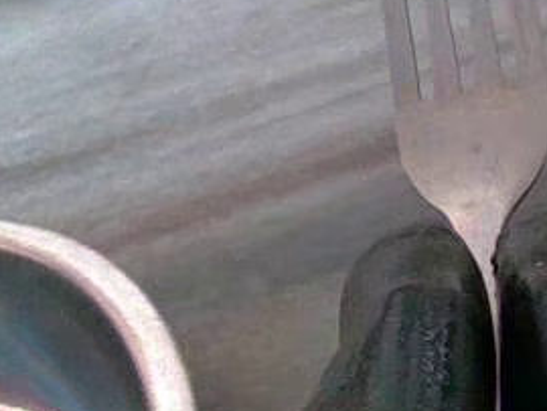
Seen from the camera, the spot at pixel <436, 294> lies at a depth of 0.08 metres.
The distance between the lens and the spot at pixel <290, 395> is 0.13 metres.
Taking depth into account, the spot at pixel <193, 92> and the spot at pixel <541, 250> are 0.13 metres apart.
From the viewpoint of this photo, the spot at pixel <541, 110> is 0.13 metres away.
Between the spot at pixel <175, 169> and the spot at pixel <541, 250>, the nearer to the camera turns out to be the spot at pixel <541, 250>.
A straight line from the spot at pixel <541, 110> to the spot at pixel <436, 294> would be 0.06 metres long.
